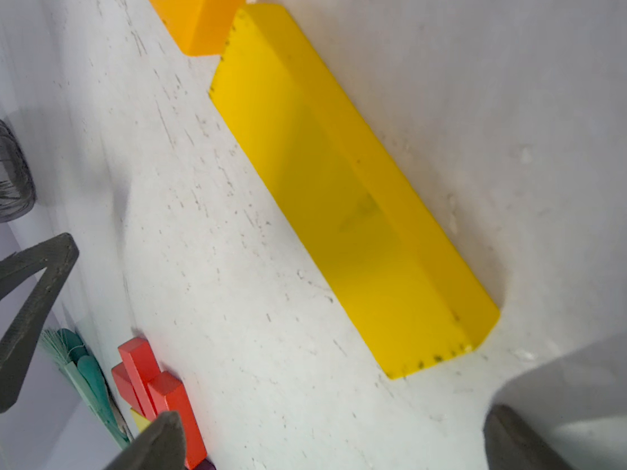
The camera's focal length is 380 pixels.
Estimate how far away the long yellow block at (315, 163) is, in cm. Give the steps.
True size ≈ 8.9 cm
Endpoints: (228, 39), (452, 356)
Apparent size = √((452 − 228)² + (356 − 39)²) = 388 px
Depth = focal length × true size / apparent size = 380 × 8.9 / 388 = 8.7 cm
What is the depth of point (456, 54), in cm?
7.5
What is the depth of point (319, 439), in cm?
16.0
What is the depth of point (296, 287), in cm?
13.7
